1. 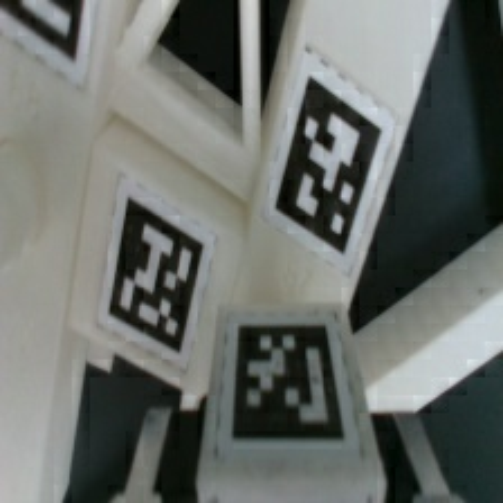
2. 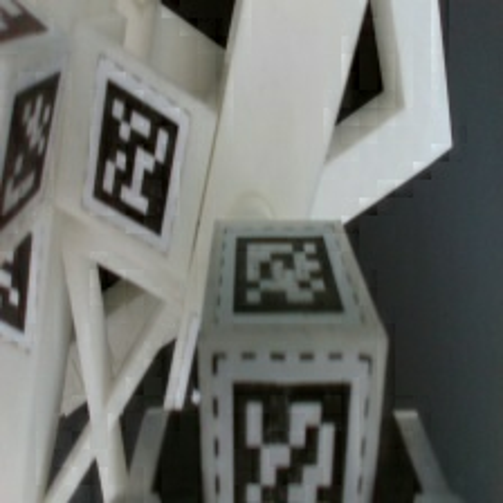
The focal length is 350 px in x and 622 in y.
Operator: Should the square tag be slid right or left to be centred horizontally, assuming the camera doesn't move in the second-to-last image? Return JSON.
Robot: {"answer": "right"}
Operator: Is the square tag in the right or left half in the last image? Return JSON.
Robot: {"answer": "left"}
